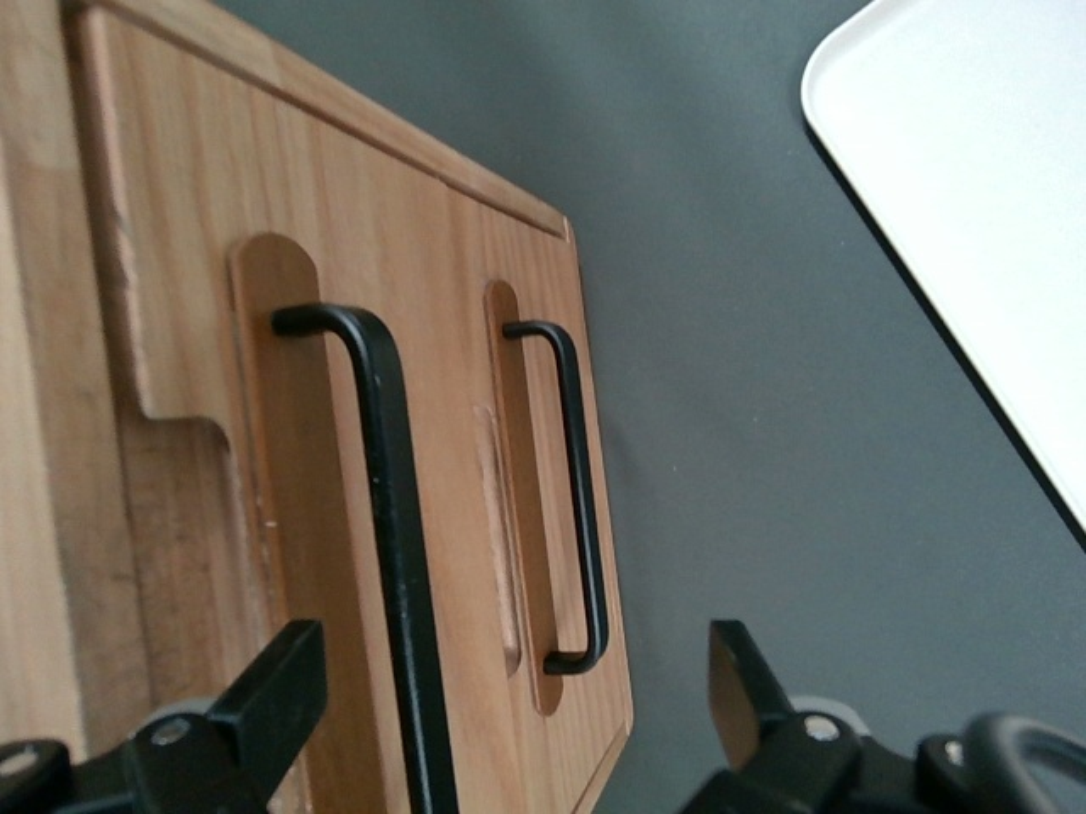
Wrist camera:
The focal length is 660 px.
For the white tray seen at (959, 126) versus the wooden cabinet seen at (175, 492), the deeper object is the white tray.
